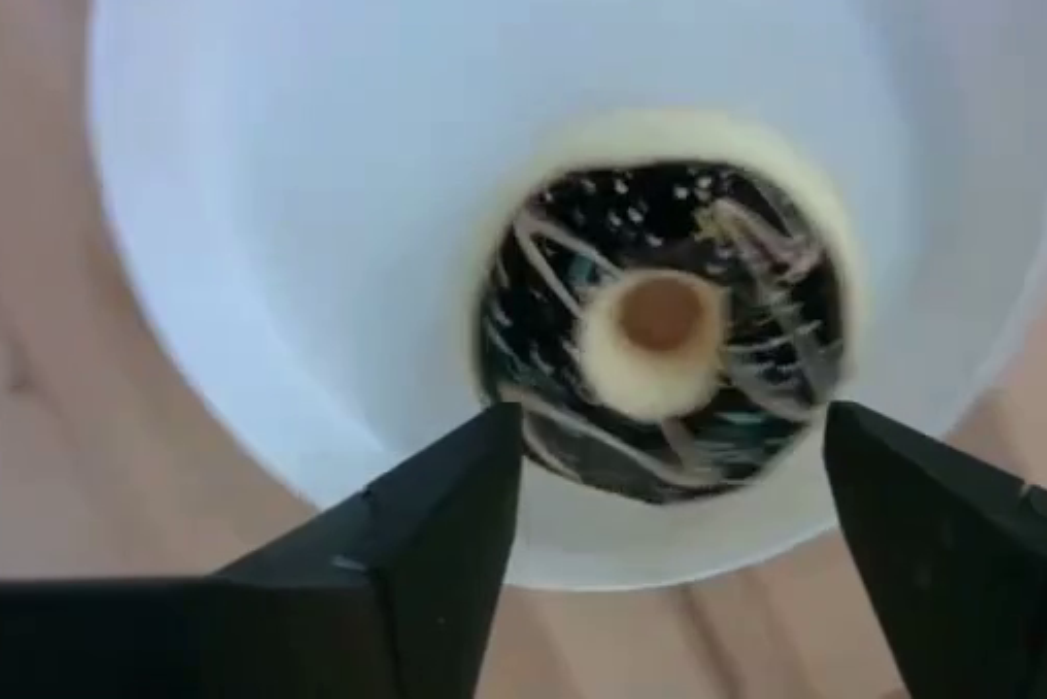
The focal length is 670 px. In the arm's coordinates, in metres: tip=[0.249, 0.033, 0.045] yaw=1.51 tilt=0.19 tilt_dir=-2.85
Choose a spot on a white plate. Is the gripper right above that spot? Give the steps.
White plate: pixel (328, 91)
Where the gripper would land: (686, 396)
Error right in the picture ≈ -0.079 m
Error up in the picture ≈ 0.061 m
Picture right, in the arm's axes = (cos(yaw), sin(yaw)) = (cos(1.51), sin(1.51)) = (0.061, 0.998)
Picture up, in the arm's axes = (-sin(yaw), cos(yaw)) = (-0.998, 0.061)
Move = error right × picture right + error up × picture up = -0.079 × (0.061, 0.998) + 0.061 × (-0.998, 0.061) = (-0.066, -0.075) m
Goal = tip + move = (0.249, 0.033) + (-0.066, -0.075) = (0.183, -0.042) m
Length of the move = √((-0.066)² + (-0.075)²) = 0.100 m
Lined up (within 0.02 m)? 0.100 ≥ 0.02, so no
